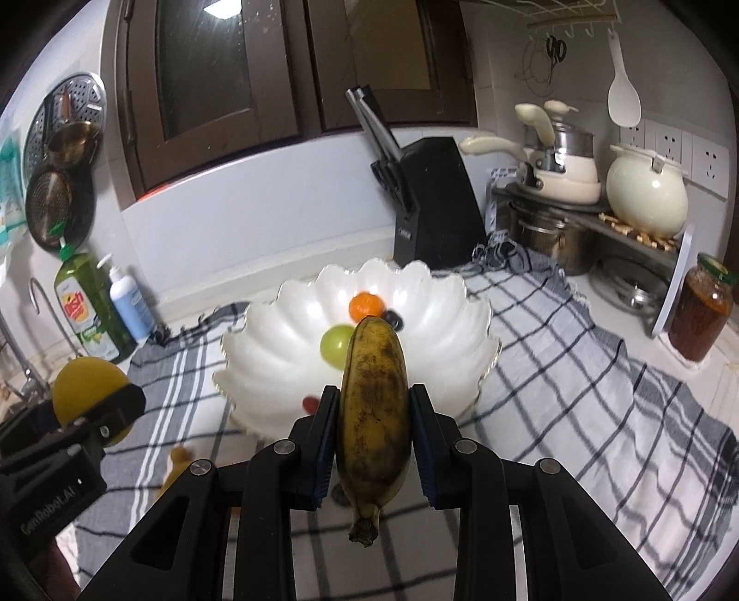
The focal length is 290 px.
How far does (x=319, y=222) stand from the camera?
49.9 centimetres

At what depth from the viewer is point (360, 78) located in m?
0.418

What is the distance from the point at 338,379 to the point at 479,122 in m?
0.636

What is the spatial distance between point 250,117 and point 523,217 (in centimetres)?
51.7

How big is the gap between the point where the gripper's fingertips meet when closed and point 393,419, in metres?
0.031

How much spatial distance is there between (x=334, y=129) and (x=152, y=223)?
1.276 feet

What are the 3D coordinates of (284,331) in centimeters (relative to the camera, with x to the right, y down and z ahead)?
(-11.5, 1.7, 35.6)

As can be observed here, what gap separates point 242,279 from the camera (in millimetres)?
492

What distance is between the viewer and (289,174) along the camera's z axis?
0.434 metres

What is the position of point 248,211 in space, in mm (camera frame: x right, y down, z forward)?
(-221, -189, 445)

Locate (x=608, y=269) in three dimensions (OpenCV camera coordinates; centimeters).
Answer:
(38.7, -8.0, 34.6)

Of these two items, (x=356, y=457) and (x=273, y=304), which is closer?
(x=356, y=457)

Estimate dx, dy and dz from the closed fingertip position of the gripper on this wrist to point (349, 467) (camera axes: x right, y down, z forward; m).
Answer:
(-0.009, 0.014, -0.042)

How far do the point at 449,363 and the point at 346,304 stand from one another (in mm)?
165

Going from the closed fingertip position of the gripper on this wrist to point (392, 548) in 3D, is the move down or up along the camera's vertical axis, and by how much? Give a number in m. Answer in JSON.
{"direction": "down", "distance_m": 0.136}

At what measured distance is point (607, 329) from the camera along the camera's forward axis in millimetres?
313

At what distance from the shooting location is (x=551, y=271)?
1.353ft

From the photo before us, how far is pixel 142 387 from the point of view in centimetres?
32.5

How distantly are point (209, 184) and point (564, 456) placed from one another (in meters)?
0.611

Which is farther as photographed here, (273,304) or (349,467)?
(273,304)

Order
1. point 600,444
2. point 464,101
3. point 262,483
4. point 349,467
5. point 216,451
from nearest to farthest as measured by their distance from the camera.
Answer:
1. point 262,483
2. point 349,467
3. point 600,444
4. point 216,451
5. point 464,101

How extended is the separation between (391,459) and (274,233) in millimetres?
482

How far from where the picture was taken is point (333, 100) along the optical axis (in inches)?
16.82

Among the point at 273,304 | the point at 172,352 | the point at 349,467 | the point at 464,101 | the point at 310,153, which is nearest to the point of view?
the point at 349,467

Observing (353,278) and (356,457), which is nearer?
(356,457)

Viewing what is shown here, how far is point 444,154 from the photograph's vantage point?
1.234 ft

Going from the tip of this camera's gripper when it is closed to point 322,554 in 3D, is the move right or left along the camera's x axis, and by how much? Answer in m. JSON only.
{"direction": "left", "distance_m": 0.040}
